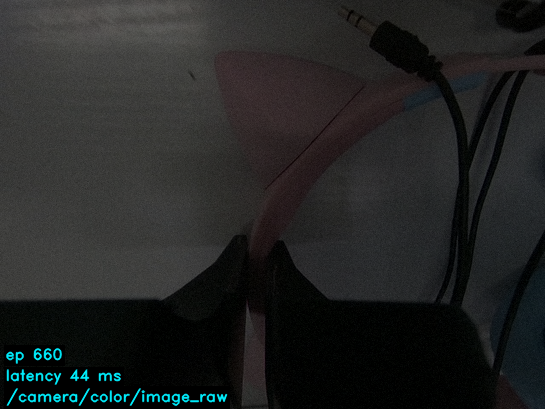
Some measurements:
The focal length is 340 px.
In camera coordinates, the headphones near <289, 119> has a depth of 11 cm.
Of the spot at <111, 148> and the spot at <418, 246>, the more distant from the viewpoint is the spot at <418, 246>.
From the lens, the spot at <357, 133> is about 11 cm away.
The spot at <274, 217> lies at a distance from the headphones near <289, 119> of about 3 cm.
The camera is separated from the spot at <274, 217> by 12 cm.
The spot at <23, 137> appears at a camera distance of 13 cm.
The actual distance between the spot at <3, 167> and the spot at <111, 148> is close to 4 cm.
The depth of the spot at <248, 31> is 11 cm.
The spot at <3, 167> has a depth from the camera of 13 cm.
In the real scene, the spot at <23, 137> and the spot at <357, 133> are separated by 12 cm, point to point.
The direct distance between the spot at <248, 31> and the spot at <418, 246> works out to 12 cm.
